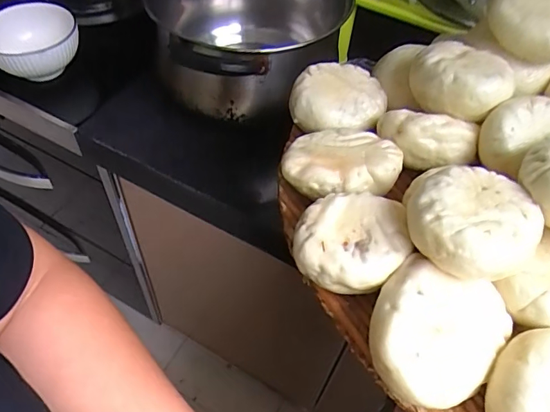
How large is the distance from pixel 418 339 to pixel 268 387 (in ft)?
3.145

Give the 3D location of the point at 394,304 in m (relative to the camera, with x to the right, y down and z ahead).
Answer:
(0.076, 0.063, 0.305)

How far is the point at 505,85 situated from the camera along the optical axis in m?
0.385

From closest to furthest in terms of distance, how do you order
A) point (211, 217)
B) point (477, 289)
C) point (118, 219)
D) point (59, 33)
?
point (477, 289) → point (211, 217) → point (59, 33) → point (118, 219)

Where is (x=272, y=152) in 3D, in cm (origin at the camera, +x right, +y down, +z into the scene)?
(-0.4, -7.2, 63.4)

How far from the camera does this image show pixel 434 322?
30.3cm

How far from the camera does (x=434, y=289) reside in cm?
31.4

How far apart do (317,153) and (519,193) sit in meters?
0.151

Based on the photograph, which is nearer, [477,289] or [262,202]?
[477,289]

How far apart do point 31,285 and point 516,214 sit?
0.317 m

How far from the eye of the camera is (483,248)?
29.1 cm

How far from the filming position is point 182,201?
0.595 meters

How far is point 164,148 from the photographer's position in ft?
2.198

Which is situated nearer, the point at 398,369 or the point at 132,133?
the point at 398,369

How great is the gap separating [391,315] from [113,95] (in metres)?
0.510

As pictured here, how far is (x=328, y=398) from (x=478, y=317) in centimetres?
96.5

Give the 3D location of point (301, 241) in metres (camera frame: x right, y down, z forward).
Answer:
(0.019, 0.026, 0.345)

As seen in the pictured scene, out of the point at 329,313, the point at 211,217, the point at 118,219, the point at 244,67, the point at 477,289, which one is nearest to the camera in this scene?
the point at 477,289

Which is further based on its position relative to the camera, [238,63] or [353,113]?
[238,63]

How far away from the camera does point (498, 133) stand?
37.1 cm

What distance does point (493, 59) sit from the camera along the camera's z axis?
1.330 feet

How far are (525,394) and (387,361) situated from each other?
0.077 meters

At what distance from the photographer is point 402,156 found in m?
0.396
